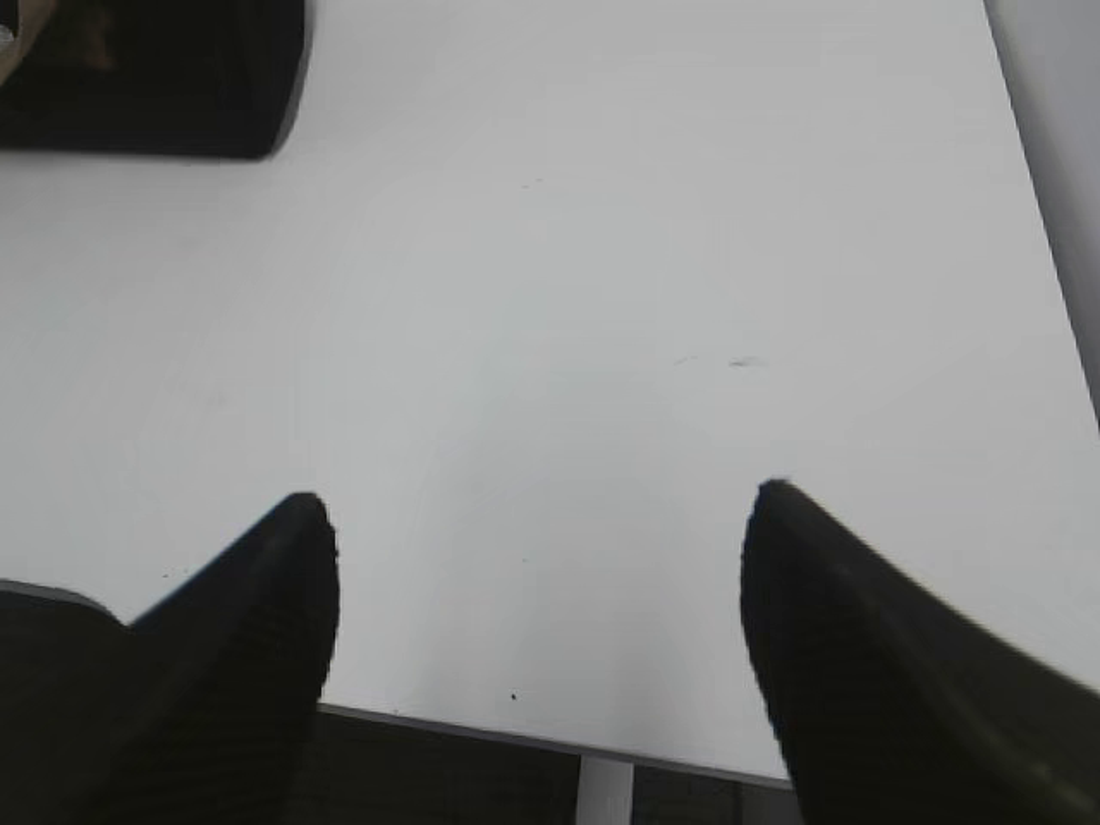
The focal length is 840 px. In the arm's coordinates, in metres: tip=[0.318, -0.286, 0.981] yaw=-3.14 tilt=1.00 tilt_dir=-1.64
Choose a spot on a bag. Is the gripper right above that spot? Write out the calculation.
Bag: at (155, 78)
Where the gripper would land: (470, 775)
Error right in the picture ≈ -0.158 m
Error up in the picture ≈ 0.290 m
Picture right, in the arm's axes = (cos(yaw), sin(yaw)) = (cos(-3.14), sin(-3.14)) = (-1.000, -0.002)
Picture up, in the arm's axes = (-sin(yaw), cos(yaw)) = (0.002, -1.000)
Move = error right · picture right + error up · picture up = -0.158 · (-1.000, -0.002) + 0.290 · (0.002, -1.000) = (0.159, -0.290) m
New position = tip + move = (0.318, -0.286) + (0.159, -0.290) = (0.477, -0.576) m
Distance to move = √(0.159² + (-0.290)²) = 0.331 m
Lined up (within 0.02 m)? 0.331 ≥ 0.02, so no
